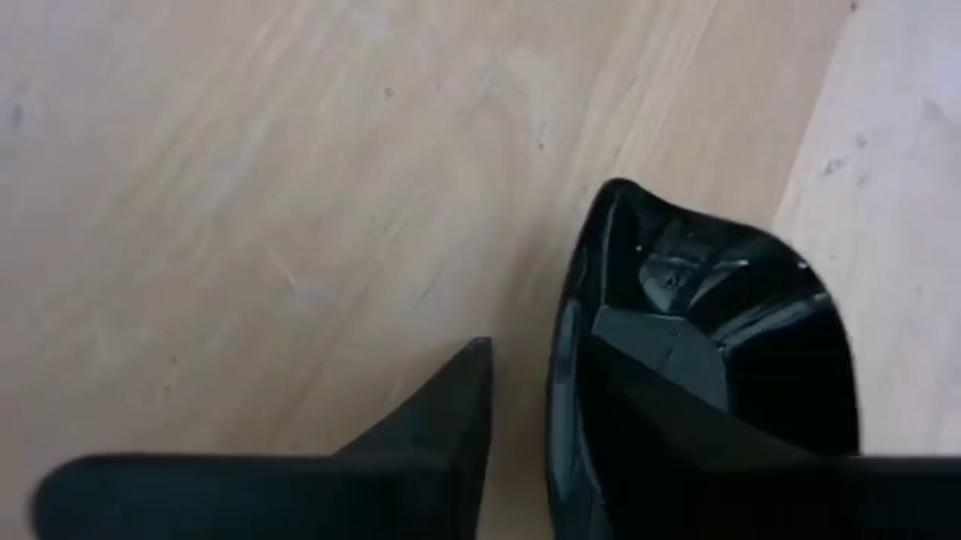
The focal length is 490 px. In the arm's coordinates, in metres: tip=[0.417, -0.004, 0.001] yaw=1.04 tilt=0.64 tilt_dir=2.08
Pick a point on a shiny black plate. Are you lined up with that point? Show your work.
Shiny black plate: pixel (706, 345)
Going straight down, the gripper lands at: (530, 356)
Offset right in the image ≈ 0.039 m
Offset up in the image ≈ 0.003 m
Image right, in the arm's axes = (cos(yaw), sin(yaw)) = (cos(1.04), sin(1.04)) = (0.506, 0.862)
Image up, in the arm's axes = (-sin(yaw), cos(yaw)) = (-0.862, 0.506)
Move = offset right × image right + offset up × image up = 0.039 × (0.506, 0.862) + 0.003 × (-0.862, 0.506) = (0.017, 0.035) m
Goal = tip + move = (0.417, -0.004) + (0.017, 0.035) = (0.434, 0.031) m
Distance to move = √(0.017² + 0.035²) = 0.039 m
Lined up (within 0.02 m)? 0.039 ≥ 0.02, so no
